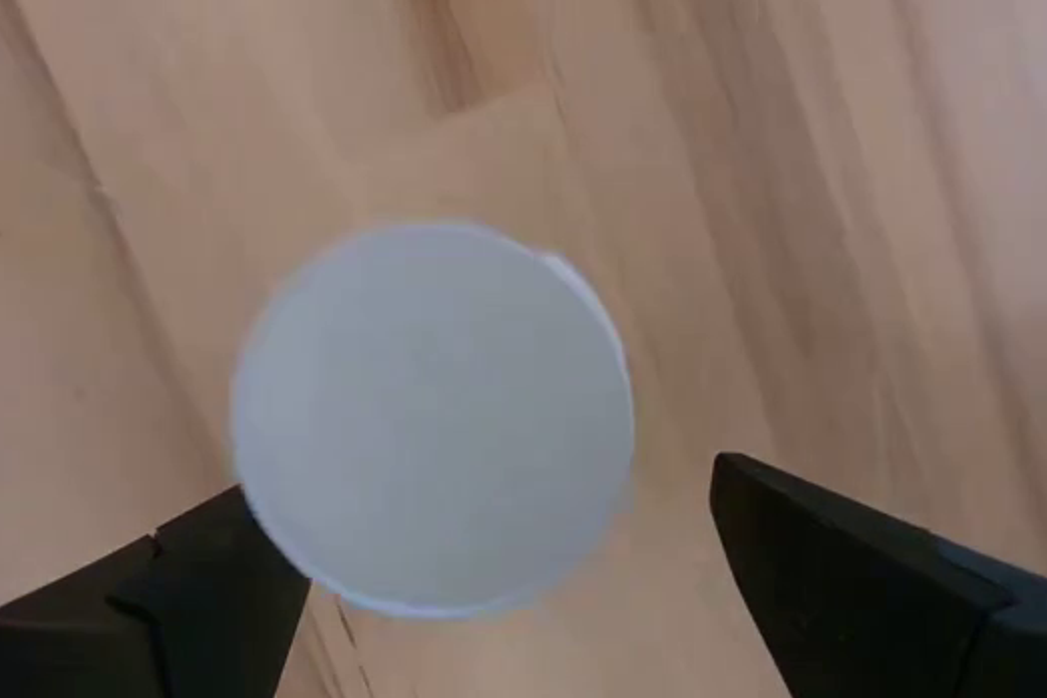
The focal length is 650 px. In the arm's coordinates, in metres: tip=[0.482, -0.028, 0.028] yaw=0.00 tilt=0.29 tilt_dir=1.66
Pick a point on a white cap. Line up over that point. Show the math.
White cap: at (436, 408)
Where the gripper would land: (528, 476)
Offset right in the image ≈ -0.012 m
Offset up in the image ≈ 0.016 m
Image right, in the arm's axes = (cos(yaw), sin(yaw)) = (cos(0.00), sin(0.00)) = (1.000, 0.000)
Image up, in the arm's axes = (-sin(yaw), cos(yaw)) = (0.000, 1.000)
Move = offset right × image right + offset up × image up = -0.012 × (1.000, 0.000) + 0.016 × (0.000, 1.000) = (-0.012, 0.016) m
New position = tip + move = (0.482, -0.028) + (-0.012, 0.016) = (0.470, -0.012) m
Length of the move = √((-0.012)² + 0.016²) = 0.02000 m
Lined up before moving (within 0.02 m)? 0.02000 ≥ 0.02, so no
